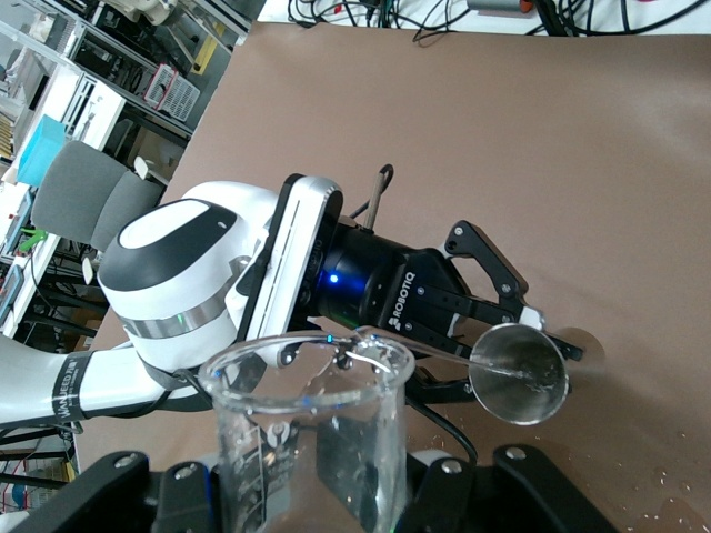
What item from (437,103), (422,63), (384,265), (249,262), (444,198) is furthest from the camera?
(422,63)

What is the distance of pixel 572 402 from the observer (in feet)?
1.305

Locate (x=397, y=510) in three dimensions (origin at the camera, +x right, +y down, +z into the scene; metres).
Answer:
(0.008, 0.051, 0.089)

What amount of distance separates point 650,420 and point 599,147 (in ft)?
0.885

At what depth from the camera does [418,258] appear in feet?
0.906

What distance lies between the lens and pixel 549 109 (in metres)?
0.495

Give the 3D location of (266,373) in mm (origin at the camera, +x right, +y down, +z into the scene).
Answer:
(-31, 36, 146)

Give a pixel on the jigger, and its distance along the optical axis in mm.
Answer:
(519, 381), 243 mm

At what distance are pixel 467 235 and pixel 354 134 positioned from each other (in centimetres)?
47.8

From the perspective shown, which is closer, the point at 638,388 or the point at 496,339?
the point at 496,339

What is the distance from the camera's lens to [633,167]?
41.9 centimetres

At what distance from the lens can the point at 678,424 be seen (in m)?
0.345

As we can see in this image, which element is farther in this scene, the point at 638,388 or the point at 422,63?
the point at 422,63

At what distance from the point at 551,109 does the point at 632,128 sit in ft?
0.307

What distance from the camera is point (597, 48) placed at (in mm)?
475

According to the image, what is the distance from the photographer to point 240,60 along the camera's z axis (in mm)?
1099

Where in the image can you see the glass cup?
(306,434)

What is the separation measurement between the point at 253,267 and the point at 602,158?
375 mm

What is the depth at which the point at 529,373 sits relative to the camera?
0.242m
